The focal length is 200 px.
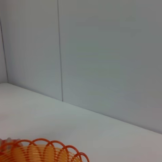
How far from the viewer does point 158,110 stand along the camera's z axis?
1.536 ft

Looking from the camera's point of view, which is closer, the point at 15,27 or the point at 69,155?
the point at 69,155

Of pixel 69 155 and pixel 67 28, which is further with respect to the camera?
pixel 67 28

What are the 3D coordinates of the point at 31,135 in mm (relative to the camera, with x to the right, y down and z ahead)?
(-117, 130, 487)

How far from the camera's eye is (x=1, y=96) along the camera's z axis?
77.8 cm

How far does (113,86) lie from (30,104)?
0.30 metres

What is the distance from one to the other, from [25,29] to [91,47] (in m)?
0.34

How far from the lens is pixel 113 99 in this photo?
0.55m

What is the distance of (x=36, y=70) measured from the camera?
783 mm

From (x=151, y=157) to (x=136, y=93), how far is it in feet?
0.50

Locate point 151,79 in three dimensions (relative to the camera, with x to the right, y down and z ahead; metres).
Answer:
(0.158, -0.003, 0.464)

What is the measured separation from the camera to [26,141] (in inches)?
14.78

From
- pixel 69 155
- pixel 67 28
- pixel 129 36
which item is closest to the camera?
pixel 69 155

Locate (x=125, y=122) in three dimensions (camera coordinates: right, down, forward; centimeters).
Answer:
(11.8, 10.9, 54.0)

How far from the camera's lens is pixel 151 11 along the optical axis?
42.8 cm

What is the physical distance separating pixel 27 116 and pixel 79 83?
0.18 m

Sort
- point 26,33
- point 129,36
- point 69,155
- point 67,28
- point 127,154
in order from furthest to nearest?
point 26,33 → point 67,28 → point 129,36 → point 127,154 → point 69,155

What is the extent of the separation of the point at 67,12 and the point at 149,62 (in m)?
0.28

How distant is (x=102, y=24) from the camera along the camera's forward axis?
1.710 ft

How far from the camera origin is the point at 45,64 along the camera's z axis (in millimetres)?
732

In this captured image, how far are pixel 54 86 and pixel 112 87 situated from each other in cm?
25.2

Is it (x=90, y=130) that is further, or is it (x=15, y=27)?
(x=15, y=27)

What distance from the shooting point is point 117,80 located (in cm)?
52.6
